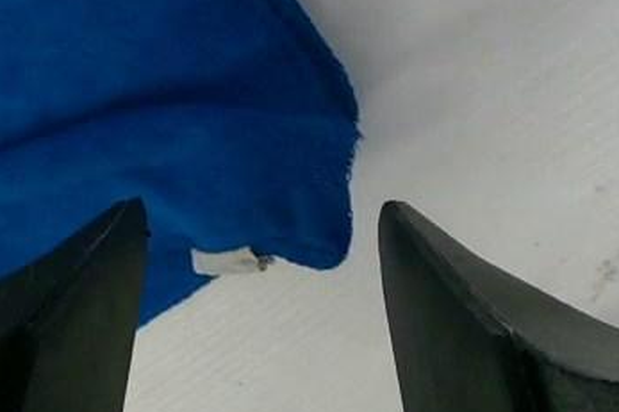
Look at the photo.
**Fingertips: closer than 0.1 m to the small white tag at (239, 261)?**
yes

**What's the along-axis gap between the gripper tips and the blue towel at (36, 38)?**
Looks like 1.8 in.

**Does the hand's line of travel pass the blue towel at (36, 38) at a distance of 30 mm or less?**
no

